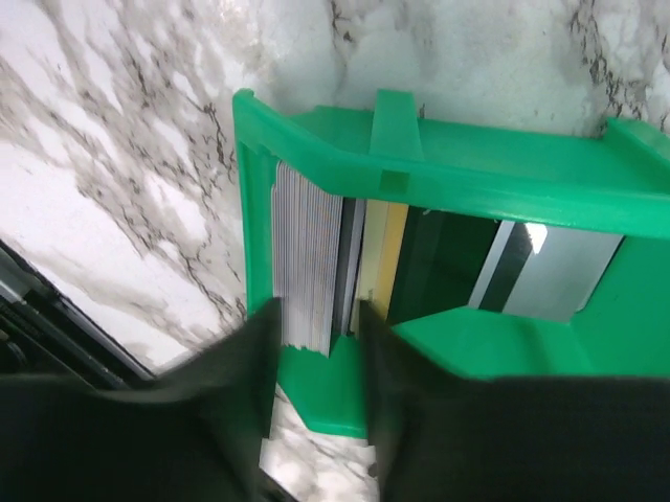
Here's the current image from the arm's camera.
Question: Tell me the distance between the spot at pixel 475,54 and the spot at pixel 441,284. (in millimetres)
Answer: Just about 103 millimetres.

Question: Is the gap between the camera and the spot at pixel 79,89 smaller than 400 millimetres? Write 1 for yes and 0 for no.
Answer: 1

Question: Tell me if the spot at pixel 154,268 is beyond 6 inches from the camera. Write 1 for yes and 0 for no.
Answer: 1

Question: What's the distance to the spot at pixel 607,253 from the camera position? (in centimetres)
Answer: Close to 19.0 centimetres.

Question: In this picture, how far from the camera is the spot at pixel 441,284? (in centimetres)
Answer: Somewhere near 20.2 centimetres.

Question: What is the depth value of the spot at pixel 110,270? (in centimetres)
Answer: Its depth is about 23.8 centimetres.

